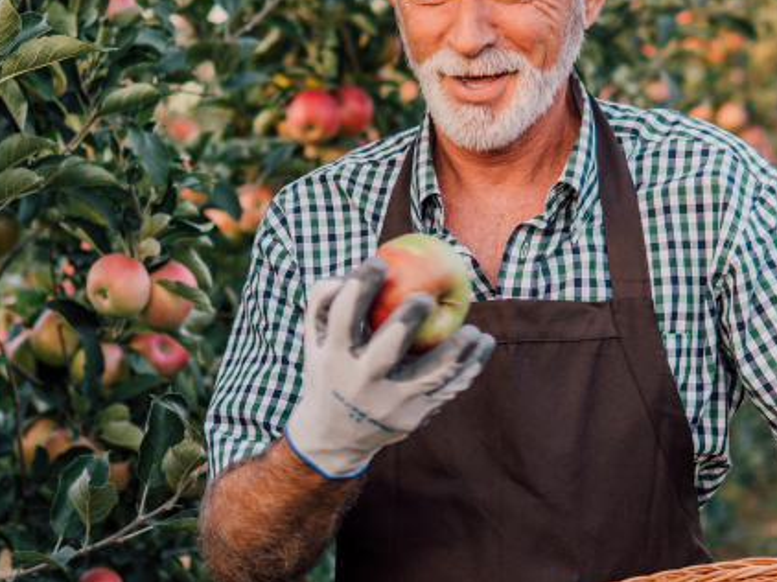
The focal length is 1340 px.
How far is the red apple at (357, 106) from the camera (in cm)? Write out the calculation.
Endpoints: (353, 84), (353, 133)
Real size ≈ 8.7 cm
Size in the image = 133 − 84 = 49 px
Depth = focal length × real size ÷ size in the image = 1340 × 8.7 ÷ 49 = 237.9 cm
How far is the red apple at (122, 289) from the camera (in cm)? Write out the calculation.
Endpoints: (85, 285), (150, 285)
Real size ≈ 8.5 cm
Size in the image = 150 − 85 = 65 px
Depth = focal length × real size ÷ size in the image = 1340 × 8.5 ÷ 65 = 175.2 cm
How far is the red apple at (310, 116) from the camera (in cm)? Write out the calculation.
Endpoints: (285, 116), (342, 116)
Real size ≈ 9.8 cm
Size in the image = 342 − 285 = 57 px
Depth = focal length × real size ÷ size in the image = 1340 × 9.8 ÷ 57 = 230.4 cm
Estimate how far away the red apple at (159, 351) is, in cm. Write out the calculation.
Endpoints: (136, 332), (176, 372)
Real size ≈ 8.1 cm
Size in the image = √((176 − 136)² + (372 − 332)²) = 57 px
Depth = focal length × real size ÷ size in the image = 1340 × 8.1 ÷ 57 = 190.4 cm
